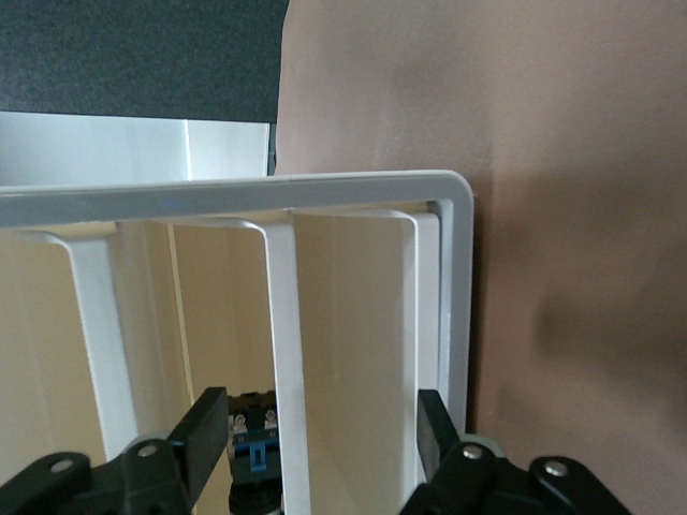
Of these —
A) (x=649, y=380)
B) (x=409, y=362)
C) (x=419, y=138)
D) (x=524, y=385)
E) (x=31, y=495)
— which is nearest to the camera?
(x=31, y=495)

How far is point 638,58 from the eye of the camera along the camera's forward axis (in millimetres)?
123

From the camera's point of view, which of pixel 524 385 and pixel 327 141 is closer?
pixel 524 385

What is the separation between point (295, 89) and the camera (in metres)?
0.497

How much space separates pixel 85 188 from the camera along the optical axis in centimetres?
13.7

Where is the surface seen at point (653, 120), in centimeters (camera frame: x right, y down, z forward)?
(9.0, -4.1, 12.1)

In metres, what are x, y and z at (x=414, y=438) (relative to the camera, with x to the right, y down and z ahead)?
(0.034, 0.089, 0.208)

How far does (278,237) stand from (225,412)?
69 millimetres

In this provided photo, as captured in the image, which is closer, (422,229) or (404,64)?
(422,229)

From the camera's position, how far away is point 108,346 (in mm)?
148

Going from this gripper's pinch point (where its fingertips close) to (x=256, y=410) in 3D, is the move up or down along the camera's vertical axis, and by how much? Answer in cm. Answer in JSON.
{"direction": "down", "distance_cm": 2.0}

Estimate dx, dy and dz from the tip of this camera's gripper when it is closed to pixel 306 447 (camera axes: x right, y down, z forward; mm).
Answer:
(-7, 19, 16)

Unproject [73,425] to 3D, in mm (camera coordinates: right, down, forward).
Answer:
(-165, 98, 248)

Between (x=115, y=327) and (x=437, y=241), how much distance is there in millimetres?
135

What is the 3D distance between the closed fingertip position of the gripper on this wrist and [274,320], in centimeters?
4.3

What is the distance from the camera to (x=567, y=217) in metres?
0.151

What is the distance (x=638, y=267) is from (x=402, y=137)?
16.5 cm

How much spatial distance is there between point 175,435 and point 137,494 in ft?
0.099

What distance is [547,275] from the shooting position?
161 millimetres

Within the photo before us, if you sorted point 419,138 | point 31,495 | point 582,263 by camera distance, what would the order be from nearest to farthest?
point 31,495, point 582,263, point 419,138

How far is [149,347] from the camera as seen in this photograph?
199 millimetres

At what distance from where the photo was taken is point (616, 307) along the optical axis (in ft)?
0.441

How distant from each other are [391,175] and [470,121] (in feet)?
0.191

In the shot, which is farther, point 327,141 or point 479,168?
point 327,141

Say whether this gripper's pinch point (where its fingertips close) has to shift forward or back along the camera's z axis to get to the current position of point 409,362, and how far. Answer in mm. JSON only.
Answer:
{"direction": "forward", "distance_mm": 47}

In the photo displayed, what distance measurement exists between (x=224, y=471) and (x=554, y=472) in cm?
21.4

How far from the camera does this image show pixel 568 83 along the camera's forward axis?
0.480ft
